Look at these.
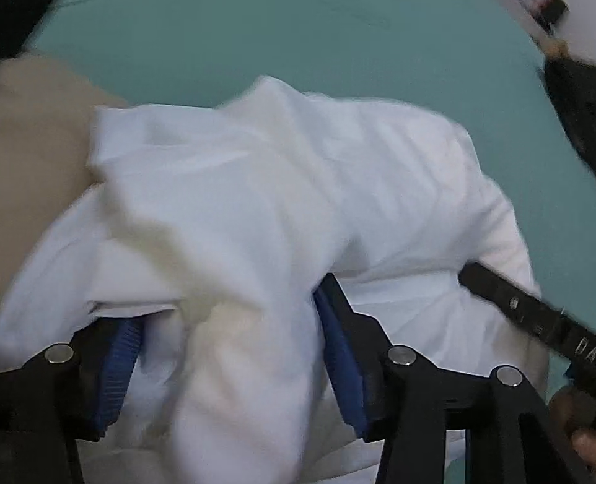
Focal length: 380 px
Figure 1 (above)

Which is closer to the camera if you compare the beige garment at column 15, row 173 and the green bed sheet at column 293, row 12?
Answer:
beige garment
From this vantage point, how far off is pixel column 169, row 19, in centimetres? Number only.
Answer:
22.8
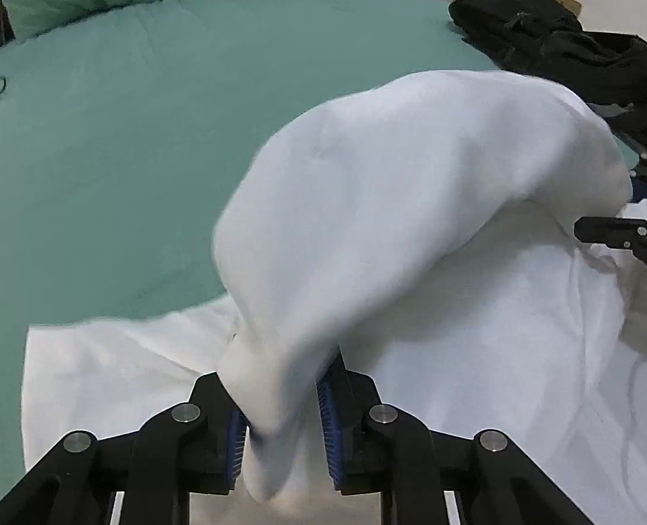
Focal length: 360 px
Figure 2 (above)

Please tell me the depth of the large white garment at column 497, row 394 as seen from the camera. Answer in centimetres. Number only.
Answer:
13.8
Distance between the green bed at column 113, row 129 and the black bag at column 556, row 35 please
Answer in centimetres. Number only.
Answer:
60.8
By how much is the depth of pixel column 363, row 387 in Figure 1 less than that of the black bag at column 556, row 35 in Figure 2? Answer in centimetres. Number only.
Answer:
31.4
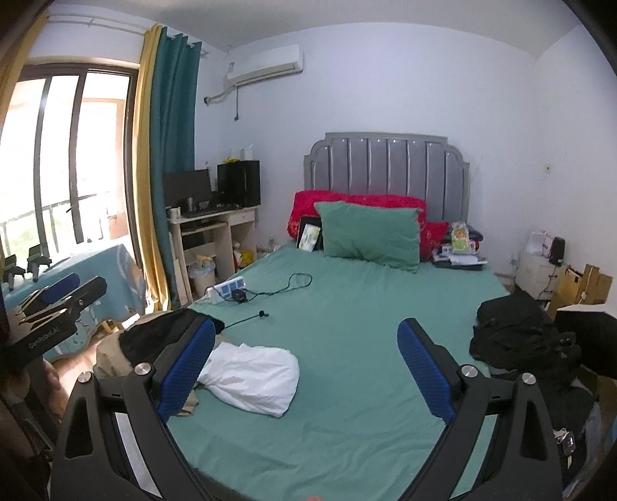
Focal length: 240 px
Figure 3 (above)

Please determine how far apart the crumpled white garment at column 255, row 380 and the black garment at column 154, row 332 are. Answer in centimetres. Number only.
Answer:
36.2
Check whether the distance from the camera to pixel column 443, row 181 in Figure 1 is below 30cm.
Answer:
Yes.
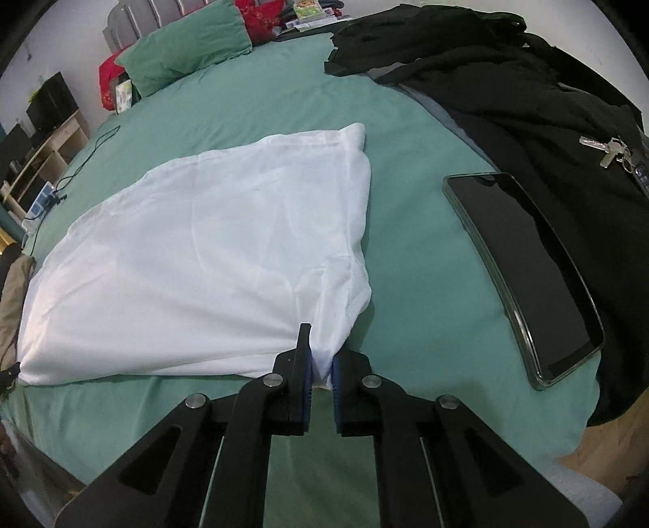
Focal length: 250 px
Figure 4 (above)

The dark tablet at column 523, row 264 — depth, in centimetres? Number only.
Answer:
12.6
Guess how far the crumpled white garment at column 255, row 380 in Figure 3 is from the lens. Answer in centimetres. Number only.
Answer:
50.8
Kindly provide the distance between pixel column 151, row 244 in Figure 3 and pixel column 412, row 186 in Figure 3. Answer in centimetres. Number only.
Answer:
214.4
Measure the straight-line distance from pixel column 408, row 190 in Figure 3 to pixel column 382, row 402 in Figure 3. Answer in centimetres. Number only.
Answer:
172.6
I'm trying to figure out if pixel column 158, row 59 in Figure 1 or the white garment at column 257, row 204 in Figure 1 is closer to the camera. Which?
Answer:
white garment at column 257, row 204 in Figure 1
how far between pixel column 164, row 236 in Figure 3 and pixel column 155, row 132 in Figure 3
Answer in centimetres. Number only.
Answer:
81.7
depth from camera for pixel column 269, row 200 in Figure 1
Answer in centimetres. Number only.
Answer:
10.9
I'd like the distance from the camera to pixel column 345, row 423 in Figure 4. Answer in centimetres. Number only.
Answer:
6.4
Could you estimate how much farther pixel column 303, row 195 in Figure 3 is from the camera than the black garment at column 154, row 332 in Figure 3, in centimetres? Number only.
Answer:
117.8
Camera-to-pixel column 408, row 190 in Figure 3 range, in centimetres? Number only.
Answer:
180.1
